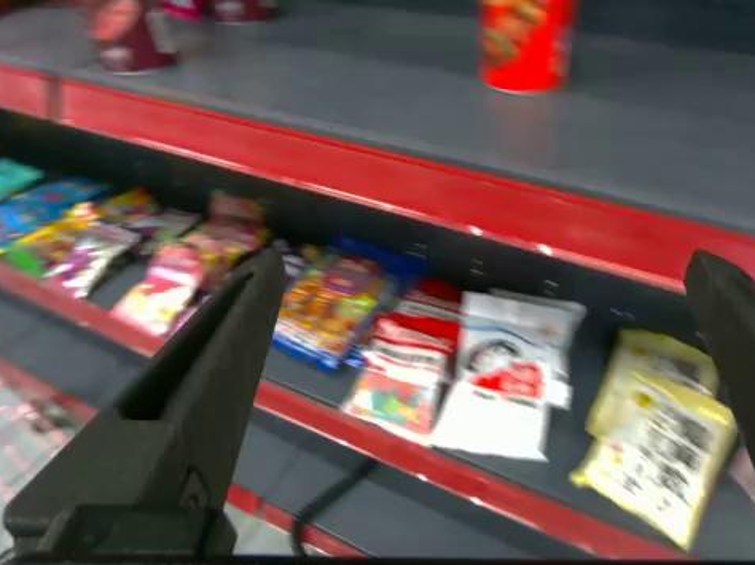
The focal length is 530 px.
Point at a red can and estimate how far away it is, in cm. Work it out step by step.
Location: (528, 24)
Opposite edges: (483, 46), (569, 46)
Size in pixels = 569 - 483 = 86 px
Real size ≈ 6.8 cm
Depth = focal length × real size / size in pixels = 530 × 6.8 / 86 = 41.9 cm
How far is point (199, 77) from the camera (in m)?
0.469
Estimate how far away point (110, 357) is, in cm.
129.8
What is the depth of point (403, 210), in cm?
37.1
